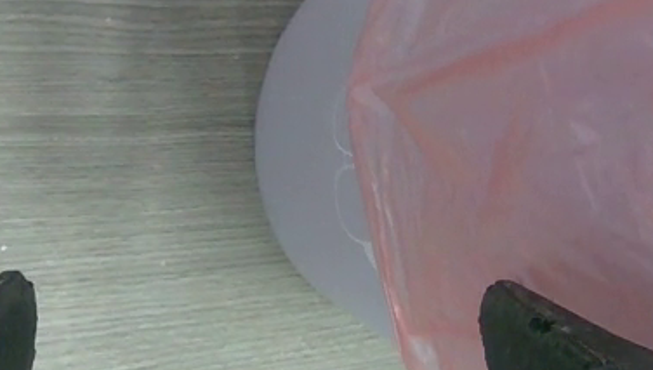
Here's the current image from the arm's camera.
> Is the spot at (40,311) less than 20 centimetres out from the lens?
no
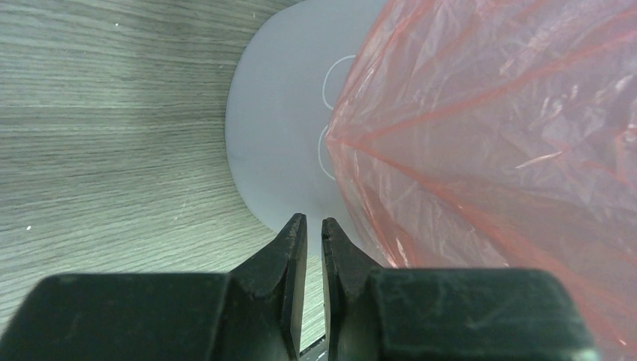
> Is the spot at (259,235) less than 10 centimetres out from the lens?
no
